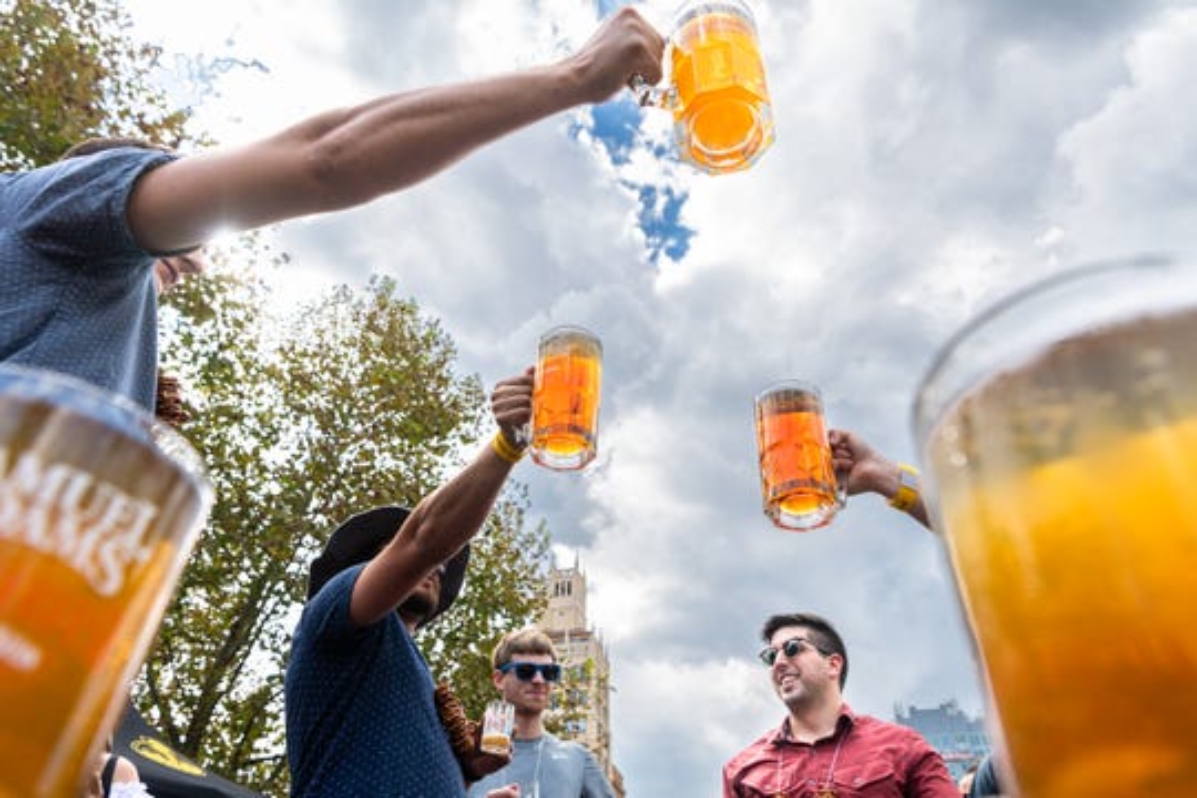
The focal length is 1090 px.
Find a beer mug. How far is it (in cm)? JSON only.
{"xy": [796, 457], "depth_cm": 123.2}
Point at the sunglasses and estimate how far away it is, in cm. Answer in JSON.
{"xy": [788, 650], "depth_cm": 194.8}
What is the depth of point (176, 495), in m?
0.471
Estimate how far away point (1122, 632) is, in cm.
42.4
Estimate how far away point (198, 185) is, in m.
0.700
